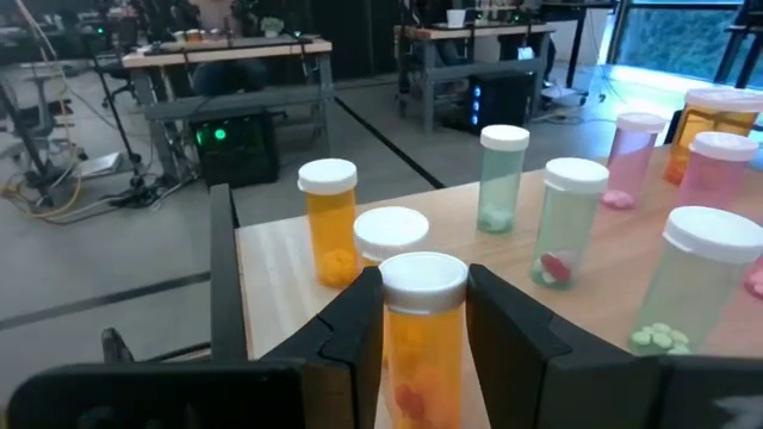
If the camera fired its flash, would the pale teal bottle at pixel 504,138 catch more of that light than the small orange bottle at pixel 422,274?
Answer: No
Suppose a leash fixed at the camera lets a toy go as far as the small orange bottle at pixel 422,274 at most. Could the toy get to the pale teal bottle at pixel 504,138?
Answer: No
